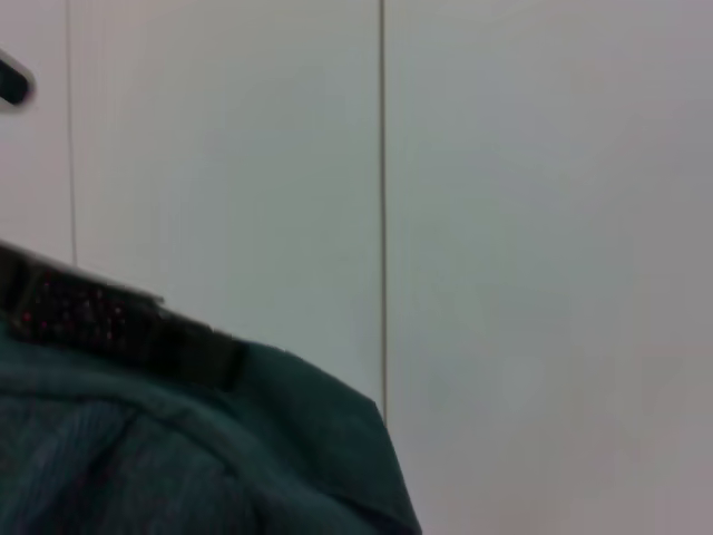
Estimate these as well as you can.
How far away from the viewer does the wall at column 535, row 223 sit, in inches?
15.2 in
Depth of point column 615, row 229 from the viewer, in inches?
14.3 in
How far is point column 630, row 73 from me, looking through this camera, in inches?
14.0 in
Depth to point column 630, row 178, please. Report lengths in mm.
360 mm
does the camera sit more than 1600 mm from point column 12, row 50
no
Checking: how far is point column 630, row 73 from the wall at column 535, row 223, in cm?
9.2 cm
